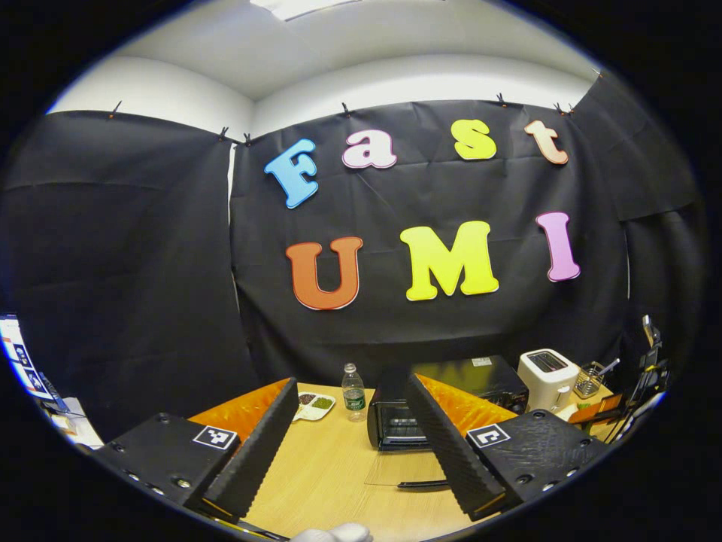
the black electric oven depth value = 47.4 centimeters
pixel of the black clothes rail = Not in this picture
